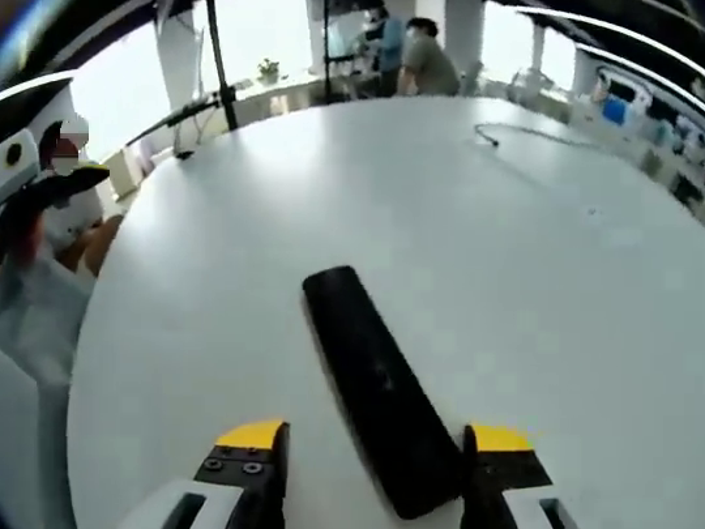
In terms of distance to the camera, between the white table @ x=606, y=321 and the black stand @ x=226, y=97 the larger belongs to the black stand.
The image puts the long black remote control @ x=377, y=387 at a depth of 120 millimeters.
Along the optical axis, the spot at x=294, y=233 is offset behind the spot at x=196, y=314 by 58 millimeters.
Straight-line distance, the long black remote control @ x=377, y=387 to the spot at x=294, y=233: 163 millimeters.
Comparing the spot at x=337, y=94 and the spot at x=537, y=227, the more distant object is the spot at x=337, y=94.
